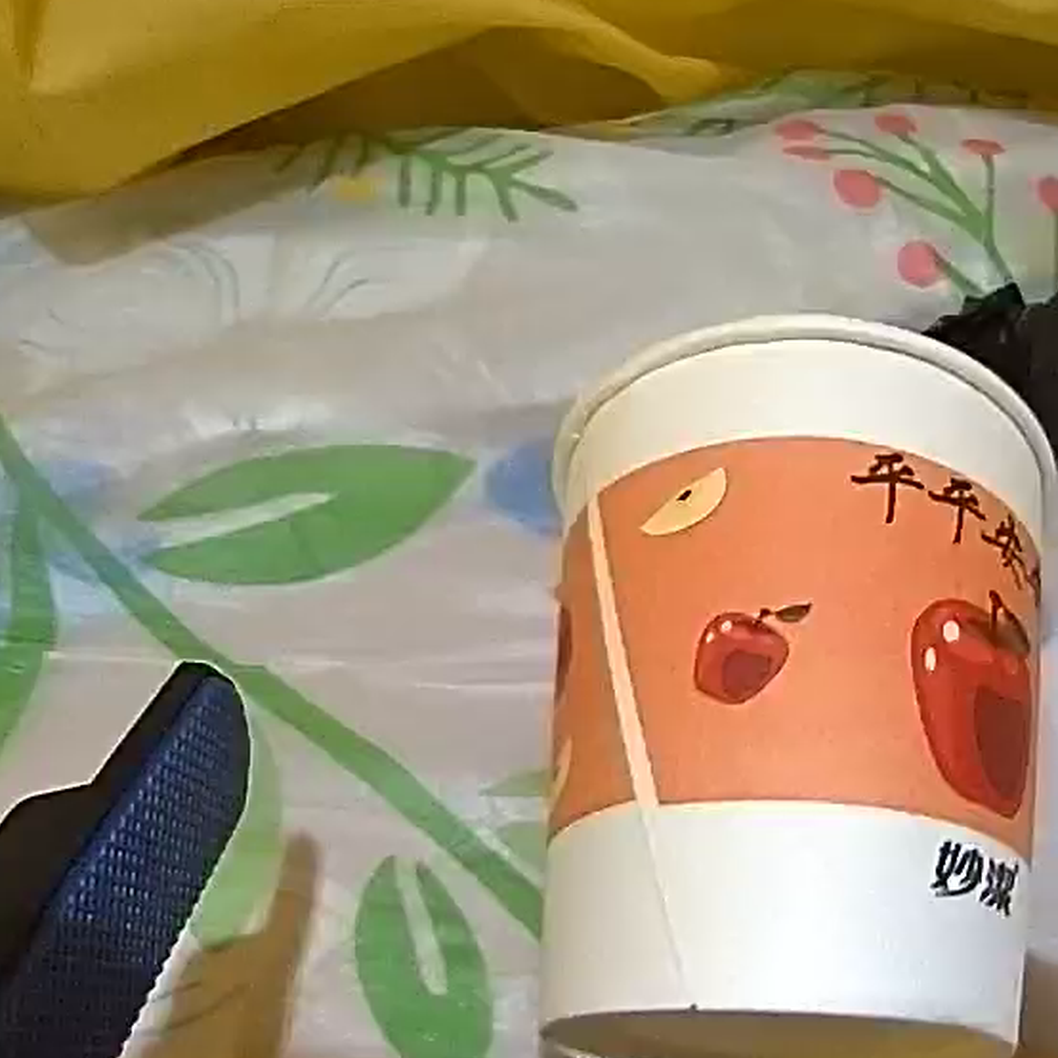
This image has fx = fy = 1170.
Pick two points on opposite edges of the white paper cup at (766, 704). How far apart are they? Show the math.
Actual size ≈ 5.5 cm
Edges: (554, 699), (1041, 711)
Size in pixels = sqrt((1041 - 554)^2 + (711 - 699)^2) = 487 px
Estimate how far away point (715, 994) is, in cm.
9.7
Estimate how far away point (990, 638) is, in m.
0.123
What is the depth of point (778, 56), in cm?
30.3
